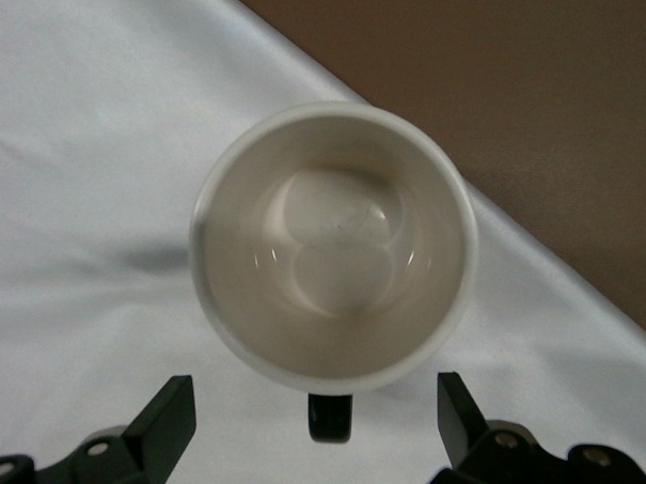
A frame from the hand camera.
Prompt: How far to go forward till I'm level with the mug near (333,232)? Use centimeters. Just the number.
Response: 2.1

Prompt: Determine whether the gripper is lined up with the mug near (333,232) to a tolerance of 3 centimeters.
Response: No

